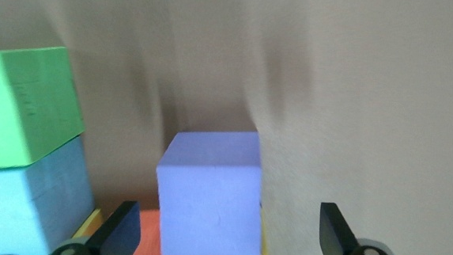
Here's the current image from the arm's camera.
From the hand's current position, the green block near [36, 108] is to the left.
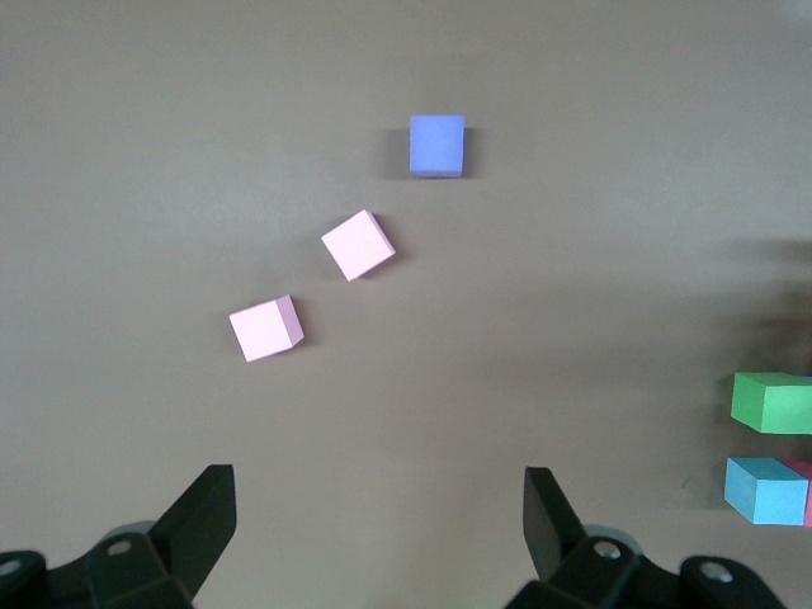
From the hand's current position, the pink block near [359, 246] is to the left.
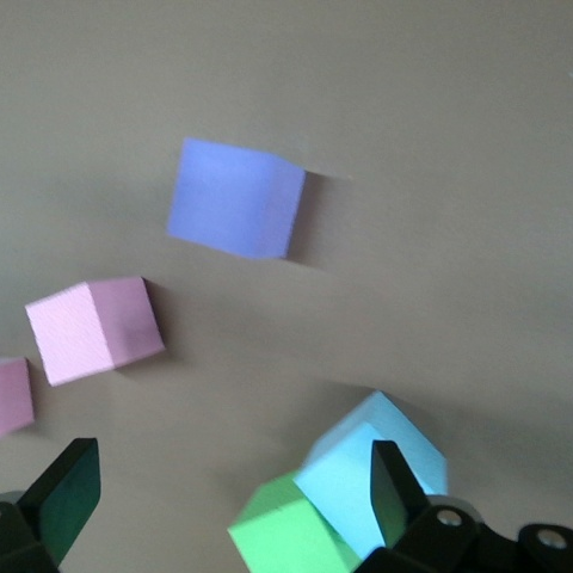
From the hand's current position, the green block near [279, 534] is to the right.
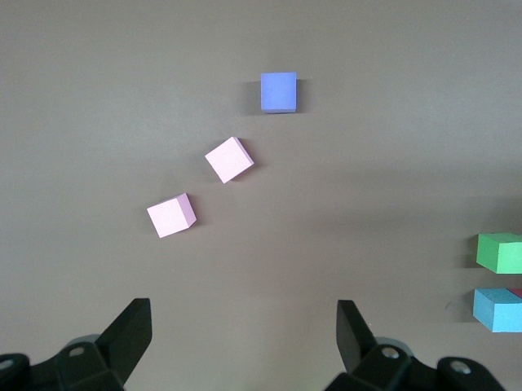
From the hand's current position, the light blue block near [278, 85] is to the right.
